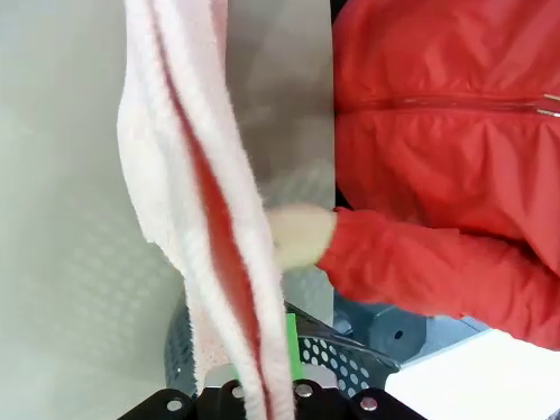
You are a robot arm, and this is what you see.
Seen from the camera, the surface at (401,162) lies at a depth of 0.45 meters.
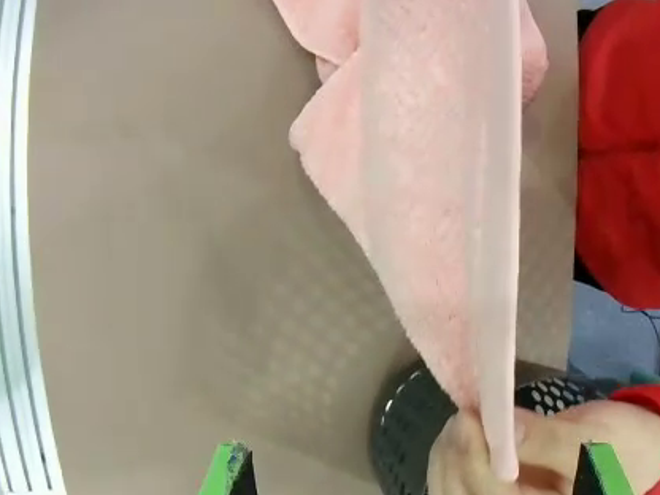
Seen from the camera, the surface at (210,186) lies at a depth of 0.54 meters.
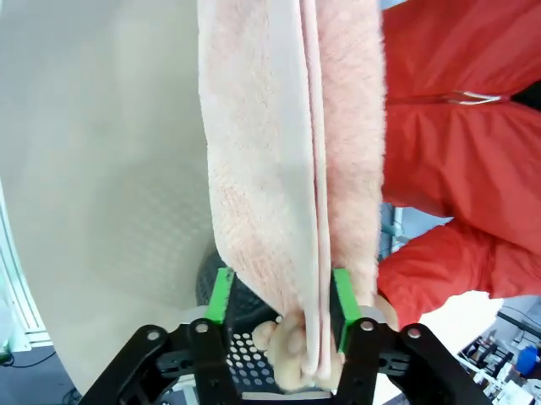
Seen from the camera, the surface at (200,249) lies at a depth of 0.56 meters.
